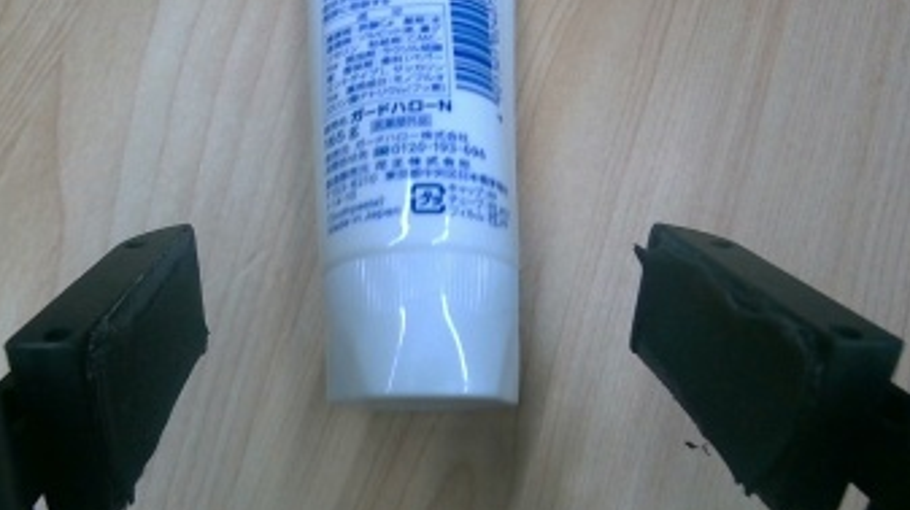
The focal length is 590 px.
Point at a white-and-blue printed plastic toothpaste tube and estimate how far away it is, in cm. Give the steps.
Pixel: (411, 1)
Edges: (316, 177), (514, 175)
Size in the image = √((514 − 316)² + (177 − 175)²) = 198 px
Real size ≈ 4.3 cm
Distance = focal length × real size / size in the image = 590 × 4.3 / 198 = 12.8 cm
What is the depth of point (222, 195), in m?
0.147
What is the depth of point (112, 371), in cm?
7.1
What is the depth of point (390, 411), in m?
0.134
